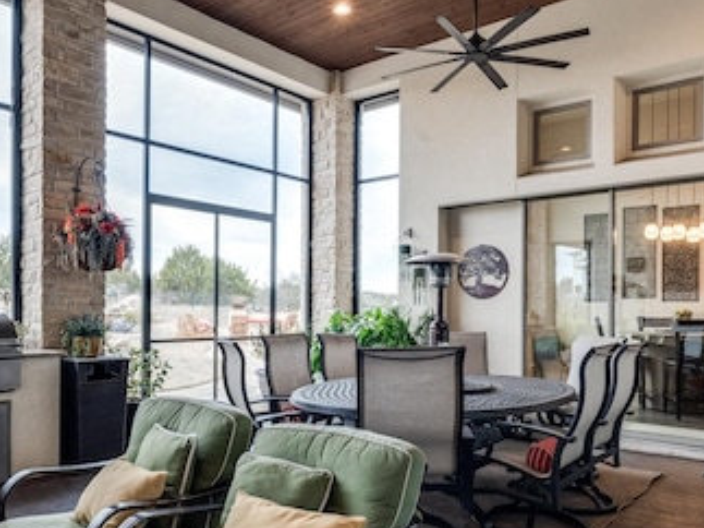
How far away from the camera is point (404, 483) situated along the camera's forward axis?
74.4 inches

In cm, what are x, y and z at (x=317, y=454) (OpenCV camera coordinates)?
(-12, 63, 205)

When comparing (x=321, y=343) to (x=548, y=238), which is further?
(x=548, y=238)

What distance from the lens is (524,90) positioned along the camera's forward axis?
6753mm

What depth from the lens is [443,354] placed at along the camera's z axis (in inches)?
128

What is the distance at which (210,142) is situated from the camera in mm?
6762

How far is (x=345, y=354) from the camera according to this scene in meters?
5.42

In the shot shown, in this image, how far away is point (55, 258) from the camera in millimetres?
4859

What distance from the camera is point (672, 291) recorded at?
6008mm

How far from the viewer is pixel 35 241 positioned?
190 inches

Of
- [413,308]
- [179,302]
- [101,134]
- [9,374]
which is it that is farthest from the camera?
[413,308]

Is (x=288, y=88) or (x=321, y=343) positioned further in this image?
(x=288, y=88)

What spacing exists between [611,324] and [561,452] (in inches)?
126

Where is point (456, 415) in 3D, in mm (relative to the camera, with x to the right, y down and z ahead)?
(521, 778, 3250)

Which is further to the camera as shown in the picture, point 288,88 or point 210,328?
point 288,88

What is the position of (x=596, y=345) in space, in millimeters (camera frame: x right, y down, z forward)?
(1349, 470, 3677)

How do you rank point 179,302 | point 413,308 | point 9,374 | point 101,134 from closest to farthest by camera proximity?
point 9,374, point 101,134, point 179,302, point 413,308

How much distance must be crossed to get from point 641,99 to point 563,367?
2668 mm

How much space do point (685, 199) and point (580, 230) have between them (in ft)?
2.99

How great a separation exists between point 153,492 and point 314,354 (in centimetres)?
483

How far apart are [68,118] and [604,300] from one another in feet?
16.7

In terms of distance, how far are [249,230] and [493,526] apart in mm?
4441

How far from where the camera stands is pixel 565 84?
6.52m
